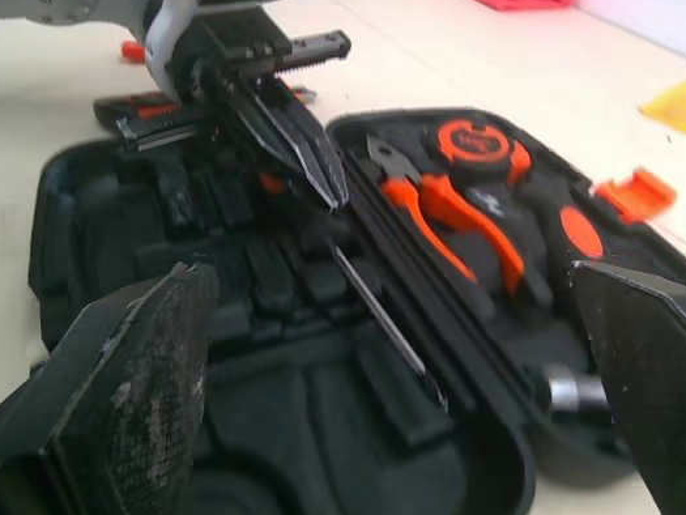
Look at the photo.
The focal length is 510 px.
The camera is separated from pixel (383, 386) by 8 inches.
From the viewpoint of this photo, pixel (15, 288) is 9 inches away.
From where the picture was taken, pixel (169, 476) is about 3 inches away.
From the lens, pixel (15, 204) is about 11 inches away.
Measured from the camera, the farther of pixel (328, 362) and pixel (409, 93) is pixel (409, 93).
